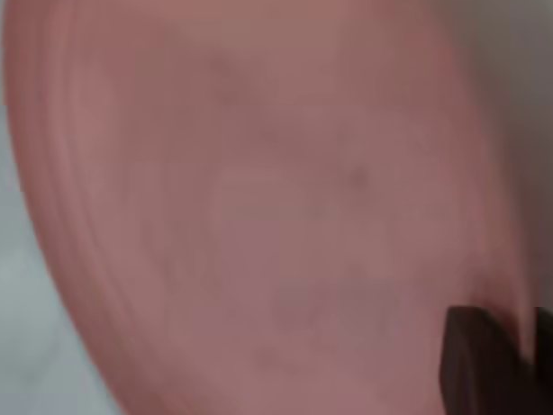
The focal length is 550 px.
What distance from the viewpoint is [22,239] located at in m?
0.324

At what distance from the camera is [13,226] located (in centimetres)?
33.1

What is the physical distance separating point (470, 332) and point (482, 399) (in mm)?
22

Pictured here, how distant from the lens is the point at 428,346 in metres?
0.139

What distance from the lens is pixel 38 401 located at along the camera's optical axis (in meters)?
0.332

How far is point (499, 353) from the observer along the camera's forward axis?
0.103m

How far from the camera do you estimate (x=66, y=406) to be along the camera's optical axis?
0.312 metres

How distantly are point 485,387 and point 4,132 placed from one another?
0.310 metres

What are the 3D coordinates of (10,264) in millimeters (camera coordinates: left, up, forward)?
(165, -35, 342)

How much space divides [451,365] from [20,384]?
12.51 inches

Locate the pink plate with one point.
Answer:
(261, 197)

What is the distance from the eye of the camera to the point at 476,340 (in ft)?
0.348

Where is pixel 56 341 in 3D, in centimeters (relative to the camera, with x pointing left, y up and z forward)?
(12.4, -7.6, 31.0)

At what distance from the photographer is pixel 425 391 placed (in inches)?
5.61
